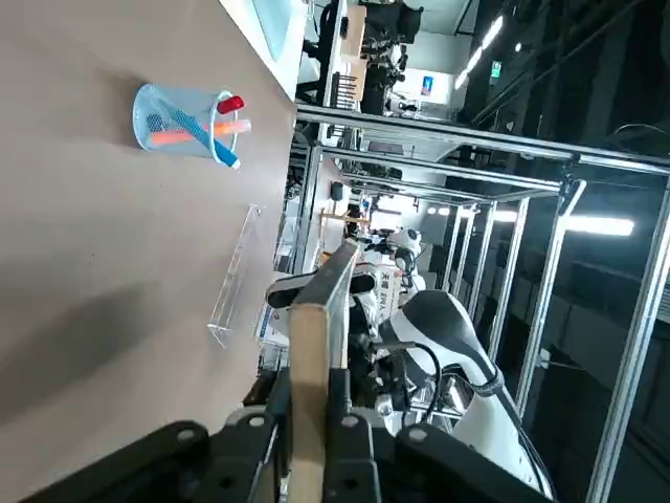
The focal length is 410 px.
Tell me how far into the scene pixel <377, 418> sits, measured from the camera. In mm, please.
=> 116 millimetres
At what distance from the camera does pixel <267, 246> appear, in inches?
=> 47.6 inches
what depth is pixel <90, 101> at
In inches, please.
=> 15.9 inches
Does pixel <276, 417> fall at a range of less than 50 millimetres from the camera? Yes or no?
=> No
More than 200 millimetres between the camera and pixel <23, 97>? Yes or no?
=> Yes
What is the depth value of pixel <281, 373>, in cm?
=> 14.3 centimetres
